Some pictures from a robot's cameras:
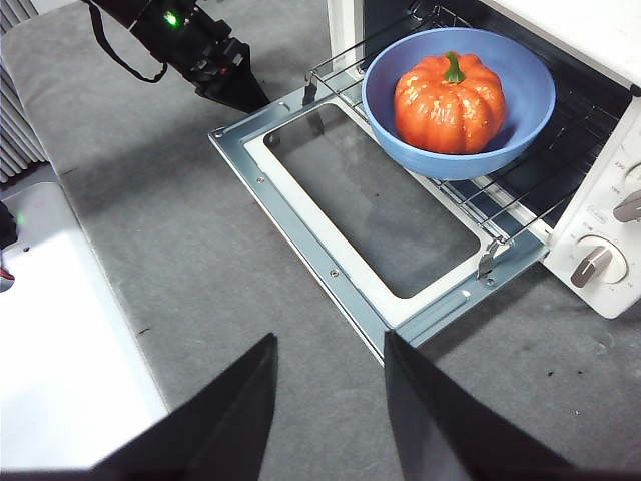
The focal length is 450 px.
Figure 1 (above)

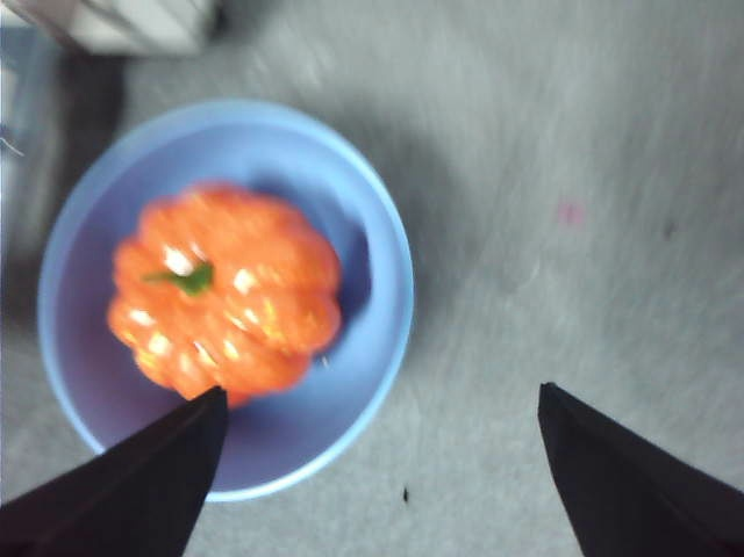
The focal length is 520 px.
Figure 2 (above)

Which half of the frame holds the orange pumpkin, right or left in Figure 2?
left

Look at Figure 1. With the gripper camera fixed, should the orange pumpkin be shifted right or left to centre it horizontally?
left

